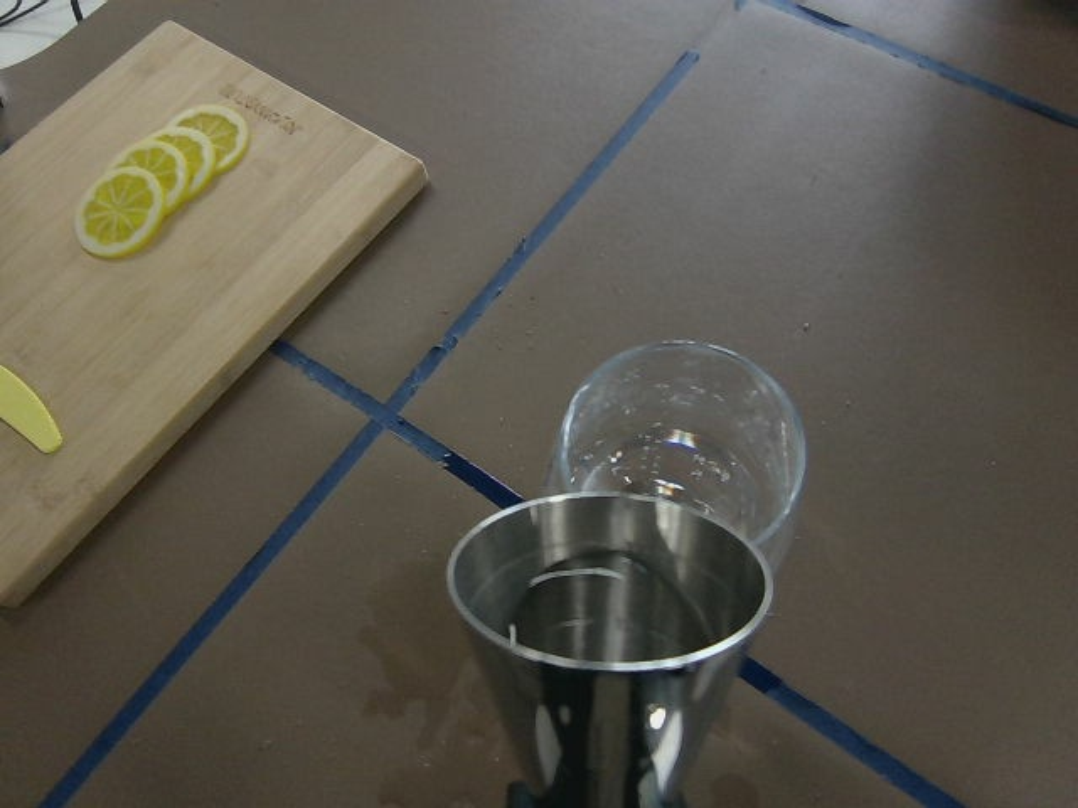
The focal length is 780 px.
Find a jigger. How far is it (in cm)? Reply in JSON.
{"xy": [612, 610], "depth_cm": 20.8}
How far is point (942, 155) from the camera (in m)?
0.473
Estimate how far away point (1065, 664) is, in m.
0.354
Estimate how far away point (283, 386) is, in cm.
43.9
